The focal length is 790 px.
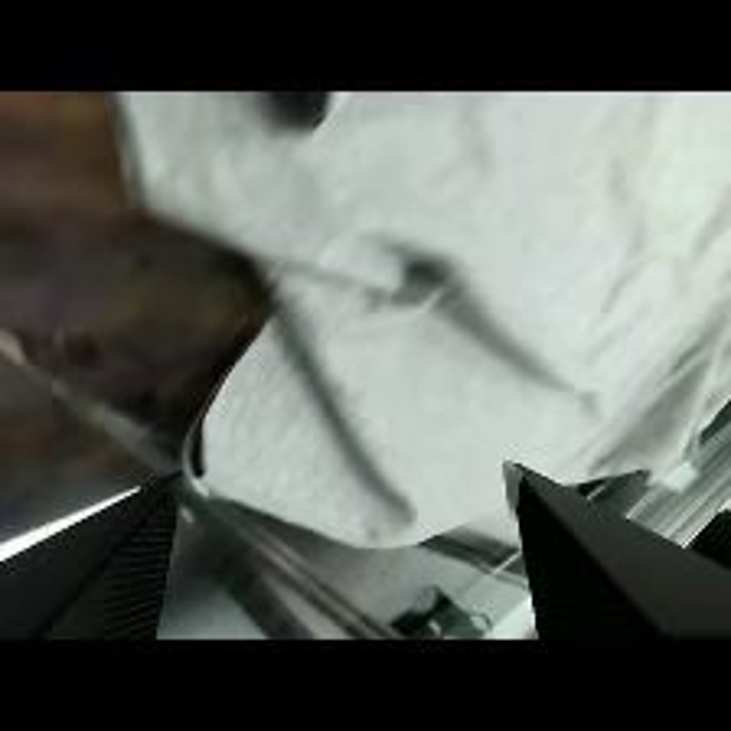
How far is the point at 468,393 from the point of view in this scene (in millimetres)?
381

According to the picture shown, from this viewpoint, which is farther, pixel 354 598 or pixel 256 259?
pixel 354 598

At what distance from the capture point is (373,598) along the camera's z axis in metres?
0.41

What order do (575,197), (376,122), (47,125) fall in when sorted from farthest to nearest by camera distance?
1. (575,197)
2. (376,122)
3. (47,125)

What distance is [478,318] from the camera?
35.4cm

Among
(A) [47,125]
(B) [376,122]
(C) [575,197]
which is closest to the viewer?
(A) [47,125]

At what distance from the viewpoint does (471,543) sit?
0.46 metres

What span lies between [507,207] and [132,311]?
0.18 metres

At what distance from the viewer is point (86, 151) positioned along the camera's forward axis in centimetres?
20.1

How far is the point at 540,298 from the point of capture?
38.2 cm

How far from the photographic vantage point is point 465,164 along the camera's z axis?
30.4cm

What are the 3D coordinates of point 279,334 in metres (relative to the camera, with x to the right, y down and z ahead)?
(-0.022, -0.015, 0.276)

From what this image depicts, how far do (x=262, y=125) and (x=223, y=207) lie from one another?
2.7 centimetres

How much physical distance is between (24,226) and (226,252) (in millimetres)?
64

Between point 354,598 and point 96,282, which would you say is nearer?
point 96,282

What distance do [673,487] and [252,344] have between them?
55.9cm

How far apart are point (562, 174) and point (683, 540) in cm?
50.3

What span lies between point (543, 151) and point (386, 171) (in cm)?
9.7

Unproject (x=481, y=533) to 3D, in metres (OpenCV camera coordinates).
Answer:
(0.083, 0.091, 0.461)

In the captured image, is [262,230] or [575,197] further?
[575,197]

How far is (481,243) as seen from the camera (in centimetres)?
33.1

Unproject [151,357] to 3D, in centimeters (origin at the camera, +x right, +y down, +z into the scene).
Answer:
(-5.8, -0.6, 24.1)

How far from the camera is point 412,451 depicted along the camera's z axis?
14.54 inches
